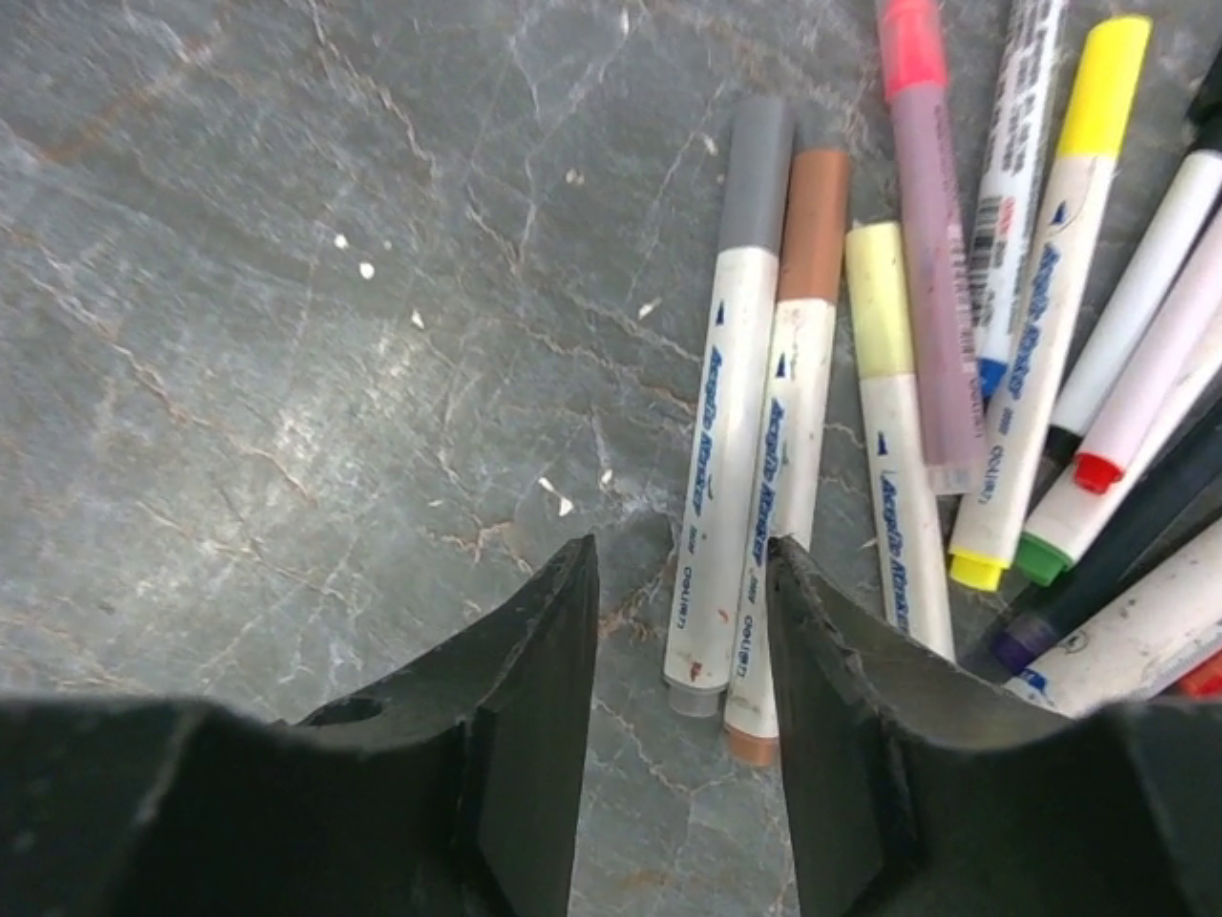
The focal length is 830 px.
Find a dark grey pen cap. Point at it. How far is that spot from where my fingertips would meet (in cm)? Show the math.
Where the fingertips would meet: at (682, 554), depth ≈ 15.0 cm
Dark grey pen cap: at (758, 138), depth ≈ 16.4 cm
Ahead = object depth - fingertip depth = 16.4 - 15.0 = 1.4 cm
Right of the fingertips ≈ 1.5 cm
Down from the fingertips ≈ -8.1 cm
Straight-line distance = √(ahead² + right² + down²) = √(1.4² + 1.5² + (-8.1)²) = 8.4 cm
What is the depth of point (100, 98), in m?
0.156
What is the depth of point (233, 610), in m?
0.160
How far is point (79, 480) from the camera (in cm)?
15.7
